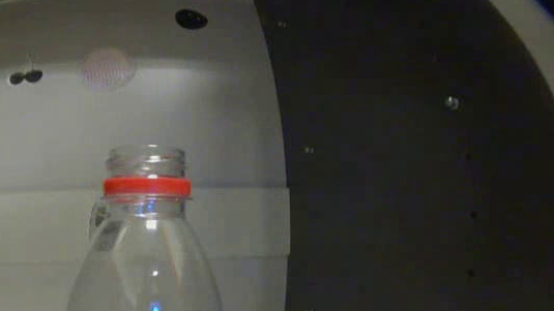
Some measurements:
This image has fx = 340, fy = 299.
How far does point column 192, row 128 lie from the point of view of this shot (millimeters)? Roughly is fine. Answer in a sentence.
The camera is 313 millimeters from point column 192, row 128.
Could you estimate how far point column 85, row 53 is from the camera (millimeters)? Roughly is fine. Answer in a sentence.
That's 292 millimeters.
Give the 3D distance separating point column 192, row 128 and point column 157, row 198. (Unit: millimeters) Roughly is fine. Answer in a sentence.
The distance is about 220 millimeters.
Who's farther from the camera here, point column 49, row 27 or point column 351, row 60? Answer in a sentence.
Point column 49, row 27 sits farther back.
Point column 3, row 25 vs point column 157, row 198: is the first one farther from the camera?
Yes
Quick check: how far is point column 85, row 53 from point column 49, row 27 (millimeters)? Roughly is fine. Tell me briefly.
63 millimeters or so.
